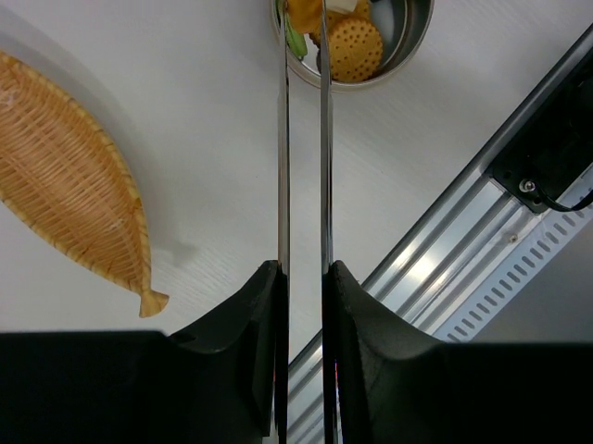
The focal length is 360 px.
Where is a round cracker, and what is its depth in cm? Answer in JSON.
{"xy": [355, 39], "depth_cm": 26.3}
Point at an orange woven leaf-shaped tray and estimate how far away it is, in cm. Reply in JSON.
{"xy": [67, 182], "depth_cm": 31.6}
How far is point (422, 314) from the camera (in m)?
0.38
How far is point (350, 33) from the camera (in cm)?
26.0
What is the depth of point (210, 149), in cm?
31.9
